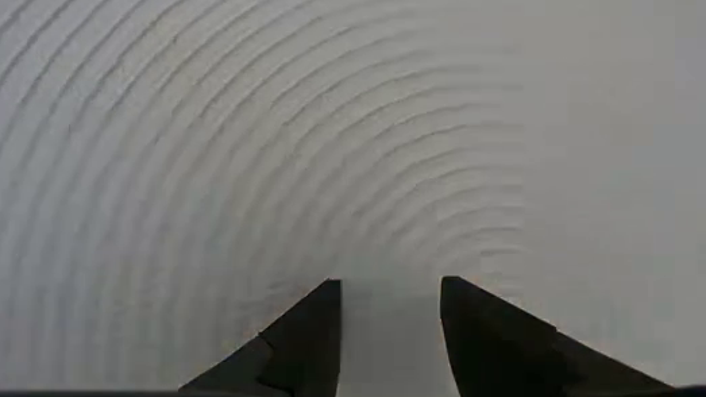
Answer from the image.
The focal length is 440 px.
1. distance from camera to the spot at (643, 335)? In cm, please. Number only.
13.2
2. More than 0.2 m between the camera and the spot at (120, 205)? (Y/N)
N
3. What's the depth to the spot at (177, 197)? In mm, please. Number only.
106
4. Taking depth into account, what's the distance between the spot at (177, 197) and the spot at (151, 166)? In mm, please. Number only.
9
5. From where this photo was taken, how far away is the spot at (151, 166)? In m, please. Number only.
0.105
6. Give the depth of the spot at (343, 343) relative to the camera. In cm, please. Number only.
11.2
